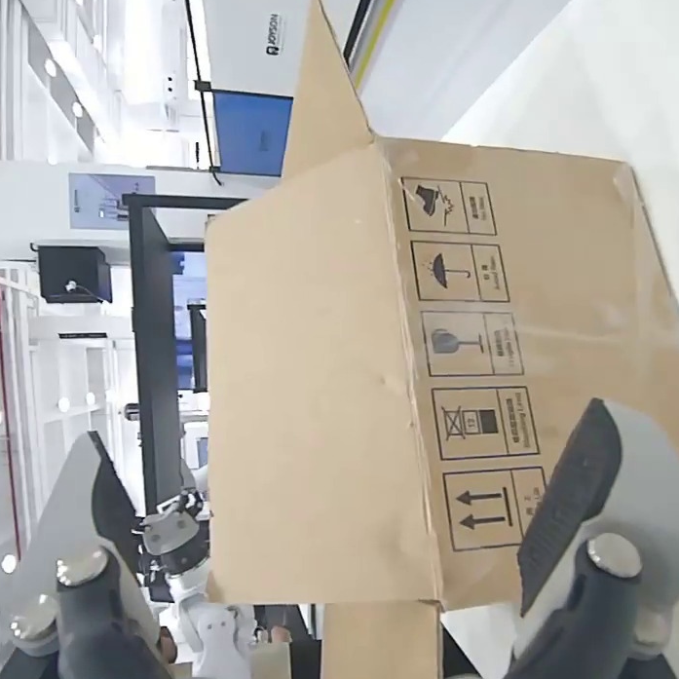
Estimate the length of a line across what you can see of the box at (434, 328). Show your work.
Real size ≈ 26.5 cm
Opposite edges: (211, 392), (660, 264)
Size in the image = √((660 - 211)² + (392 - 264)²) = 467 px
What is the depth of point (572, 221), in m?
0.261
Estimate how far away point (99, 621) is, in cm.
6.9
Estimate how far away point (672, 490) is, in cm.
7.8
